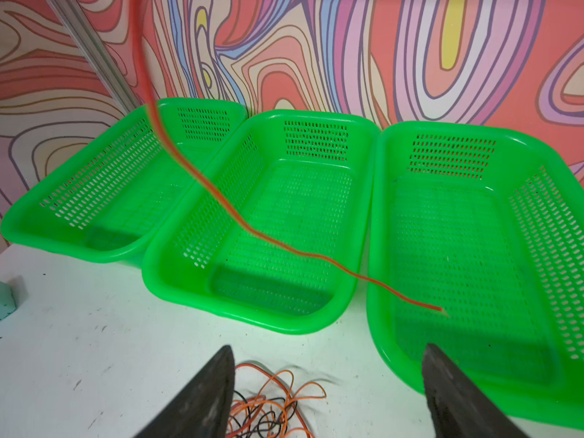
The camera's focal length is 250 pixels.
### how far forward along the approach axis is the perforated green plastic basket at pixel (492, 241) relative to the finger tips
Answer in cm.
About 26.2 cm

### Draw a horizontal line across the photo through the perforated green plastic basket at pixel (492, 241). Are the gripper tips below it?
Yes

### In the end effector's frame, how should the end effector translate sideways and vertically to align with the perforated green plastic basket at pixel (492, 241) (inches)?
Right by 10.5 in, down by 4.5 in

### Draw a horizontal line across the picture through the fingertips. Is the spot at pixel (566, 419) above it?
No

